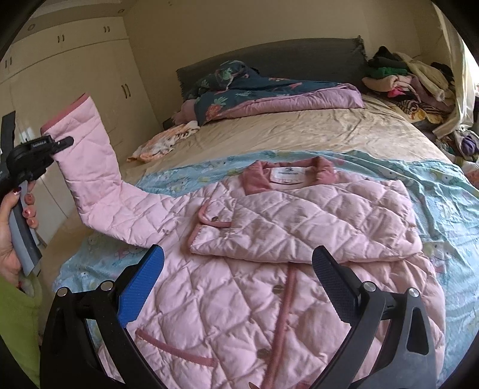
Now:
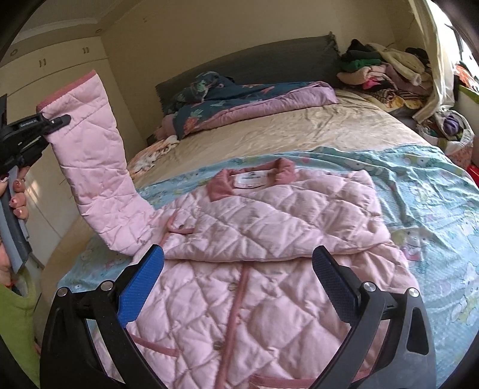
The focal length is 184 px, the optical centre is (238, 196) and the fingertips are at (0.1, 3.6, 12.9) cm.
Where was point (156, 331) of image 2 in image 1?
[187, 337]
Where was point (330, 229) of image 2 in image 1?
[374, 235]
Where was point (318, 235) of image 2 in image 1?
[365, 241]
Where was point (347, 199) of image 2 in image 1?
[389, 207]
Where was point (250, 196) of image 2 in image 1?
[293, 193]
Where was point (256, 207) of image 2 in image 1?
[303, 206]
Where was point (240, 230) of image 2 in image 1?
[286, 229]
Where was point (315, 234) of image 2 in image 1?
[362, 239]
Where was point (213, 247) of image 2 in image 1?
[259, 246]
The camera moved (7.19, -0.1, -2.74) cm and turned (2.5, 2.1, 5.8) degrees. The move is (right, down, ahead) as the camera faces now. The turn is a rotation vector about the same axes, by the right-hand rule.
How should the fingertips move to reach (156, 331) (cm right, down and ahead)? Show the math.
In image 1: (187, 337)
Lens distortion: too large to triangulate
Estimated depth ≈ 20.8 cm
Right of the camera ≈ -12.8 cm
Down from the camera ≈ 21.0 cm
Offset = (right, down, depth) - fingertips = (-12.8, 21.0, 20.8) - (0.1, 3.6, 12.9) = (-12.9, 17.4, 7.9) cm
Would closing now pinch that exact spot? no
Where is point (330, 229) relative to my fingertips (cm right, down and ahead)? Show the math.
In image 1: (374, 235)
Lens distortion: too large to triangulate
Estimated depth ≈ 26.6 cm
Right of the camera ≈ 14.7 cm
Down from the camera ≈ 5.3 cm
Offset = (right, down, depth) - fingertips = (14.7, 5.3, 26.6) - (0.1, 3.6, 12.9) = (14.6, 1.7, 13.7) cm
Would closing now pinch that exact spot? no
